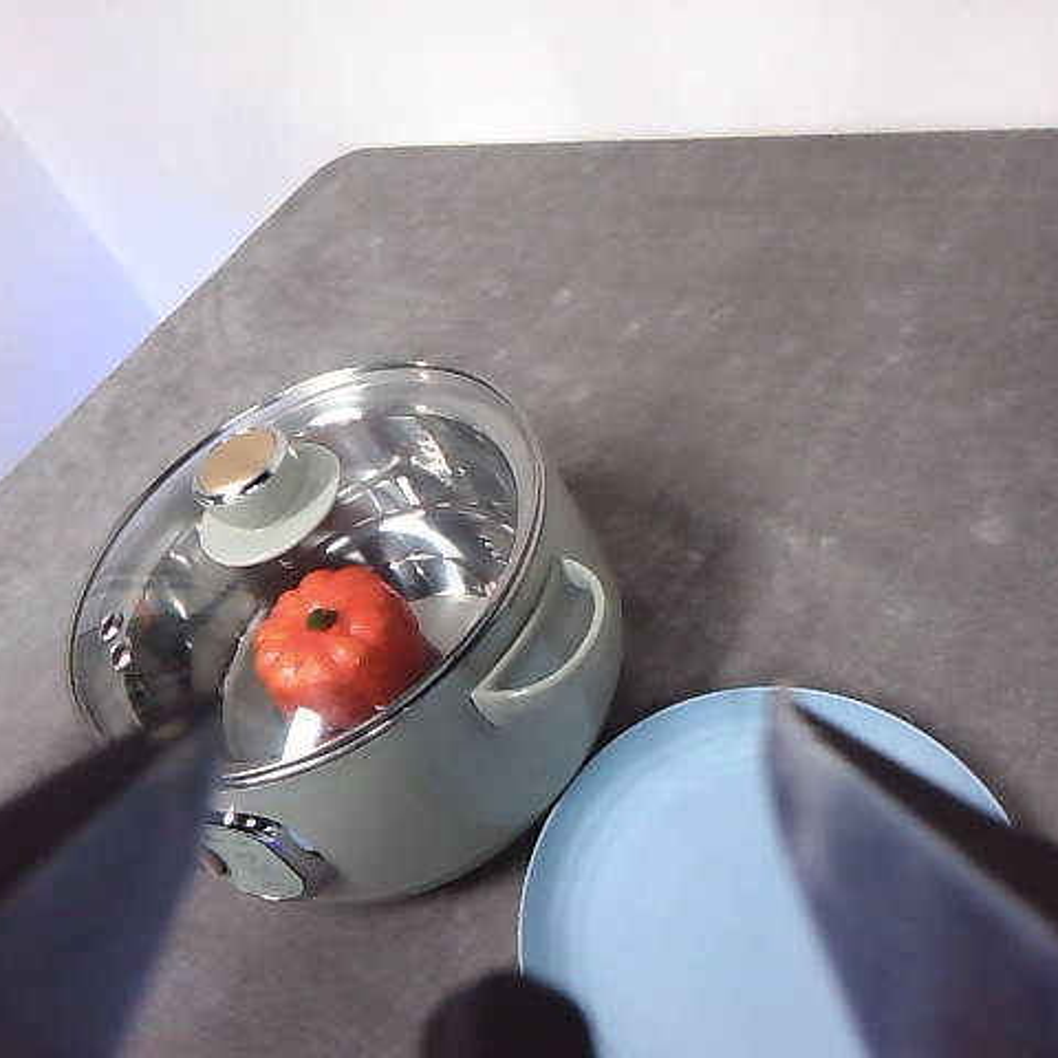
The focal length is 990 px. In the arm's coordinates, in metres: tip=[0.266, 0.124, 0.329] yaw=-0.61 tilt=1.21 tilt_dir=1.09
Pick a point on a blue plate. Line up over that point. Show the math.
Blue plate: at (664, 913)
Where the gripper would land: below the picture
Gap right in the picture ~ -0.020 m
Gap up in the picture ~ 0.116 m
Picture right, in the arm's axes = (cos(yaw), sin(yaw)) = (cos(-0.61), sin(-0.61)) = (0.820, -0.573)
Picture up, in the arm's axes = (-sin(yaw), cos(yaw)) = (0.573, 0.820)
Move = gap right * picture right + gap up * picture up = -0.020 * (0.820, -0.573) + 0.116 * (0.573, 0.820) = (0.050, 0.107) m
New position = tip + move = (0.266, 0.124) + (0.050, 0.107) = (0.316, 0.231) m
Length of the move = sqrt(0.050**2 + 0.107**2) = 0.118 m
Already lined up (within 0.02 m)? 0.118 >= 0.02, so no
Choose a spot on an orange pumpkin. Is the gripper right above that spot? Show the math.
Orange pumpkin: at (340, 649)
Where the gripper would land: below the picture
Gap right in the picture ~ -0.140 m
Gap up in the picture ~ 0.213 m
Picture right, in the arm's axes = (cos(yaw), sin(yaw)) = (cos(-0.61), sin(-0.61)) = (0.820, -0.573)
Picture up, in the arm's axes = (-sin(yaw), cos(yaw)) = (0.573, 0.820)
Move = gap right * picture right + gap up * picture up = -0.140 * (0.820, -0.573) + 0.213 * (0.573, 0.820) = (0.007, 0.255) m
New position = tip + move = (0.266, 0.124) + (0.007, 0.255) = (0.273, 0.379) m
Length of the move = sqrt(0.007**2 + 0.255**2) = 0.255 m
Lined up (within 0.02 m)? 0.255 >= 0.02, so no
